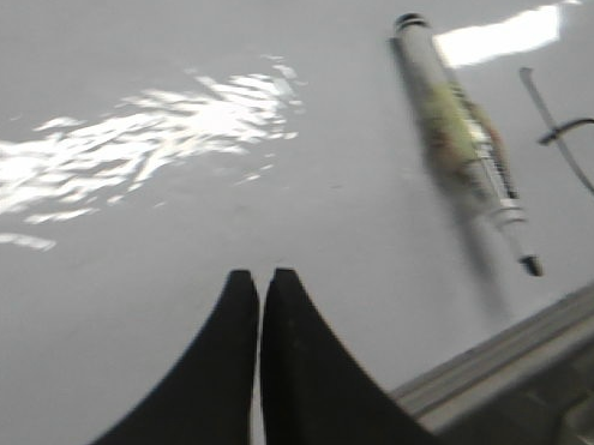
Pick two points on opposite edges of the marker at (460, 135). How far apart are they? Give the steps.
Physical size ≈ 12.7 cm
Edges: (396, 35), (537, 257)
Apparent size = √((537 - 396)² + (257 - 35)²) = 263 px
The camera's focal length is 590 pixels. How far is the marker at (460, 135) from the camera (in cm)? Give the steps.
Depth = focal length × physical size / apparent size = 590 × 12.7 / 263 = 28.5 cm
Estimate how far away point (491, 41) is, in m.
0.335
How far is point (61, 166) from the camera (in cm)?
21.9
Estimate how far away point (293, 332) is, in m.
0.087
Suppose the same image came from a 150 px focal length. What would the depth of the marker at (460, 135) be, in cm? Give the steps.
Depth = focal length × physical size / apparent size = 150 × 12.7 / 263 = 7.2 cm
